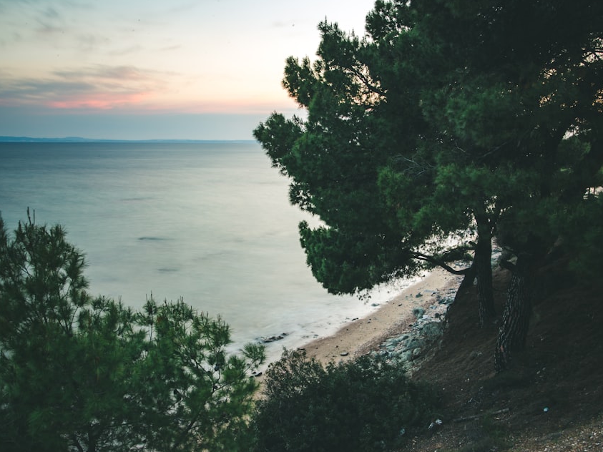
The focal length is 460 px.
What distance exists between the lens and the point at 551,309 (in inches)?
420

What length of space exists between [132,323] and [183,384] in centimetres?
135

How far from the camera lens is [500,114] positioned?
6.61 m

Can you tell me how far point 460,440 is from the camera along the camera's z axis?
7.46 metres

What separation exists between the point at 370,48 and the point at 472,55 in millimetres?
2797

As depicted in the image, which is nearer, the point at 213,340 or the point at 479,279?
the point at 213,340

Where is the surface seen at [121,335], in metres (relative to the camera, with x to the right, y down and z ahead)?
(-2.70, 1.64, 6.82)

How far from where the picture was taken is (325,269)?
9.87m

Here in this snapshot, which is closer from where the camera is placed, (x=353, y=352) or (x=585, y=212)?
(x=585, y=212)

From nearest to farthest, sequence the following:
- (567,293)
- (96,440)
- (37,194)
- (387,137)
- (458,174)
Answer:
(96,440) < (458,174) < (387,137) < (567,293) < (37,194)

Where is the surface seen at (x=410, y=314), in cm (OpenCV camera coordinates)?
(452, 367, 1894)

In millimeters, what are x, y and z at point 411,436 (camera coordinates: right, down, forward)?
(2050, 3920, 8467)

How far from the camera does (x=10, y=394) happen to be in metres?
5.28

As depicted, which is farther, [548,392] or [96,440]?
[548,392]

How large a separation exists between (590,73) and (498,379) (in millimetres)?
5628

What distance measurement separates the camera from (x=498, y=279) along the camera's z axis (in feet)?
48.9

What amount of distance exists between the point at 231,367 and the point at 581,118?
6.68m

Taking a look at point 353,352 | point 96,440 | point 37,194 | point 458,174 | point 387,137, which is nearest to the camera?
point 96,440

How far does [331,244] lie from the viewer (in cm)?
1000

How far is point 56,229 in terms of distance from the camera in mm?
6034

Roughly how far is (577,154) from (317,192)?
18.4 feet

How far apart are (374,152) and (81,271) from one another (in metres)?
5.92

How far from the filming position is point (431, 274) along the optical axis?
991 inches
